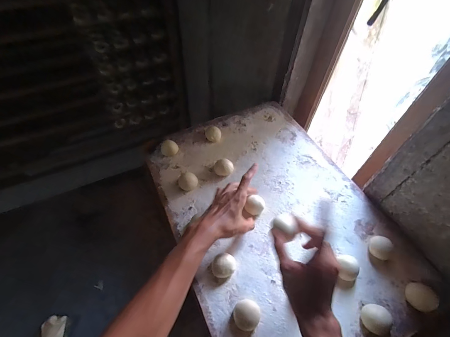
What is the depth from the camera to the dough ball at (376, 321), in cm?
38.9
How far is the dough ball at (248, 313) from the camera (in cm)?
39.9
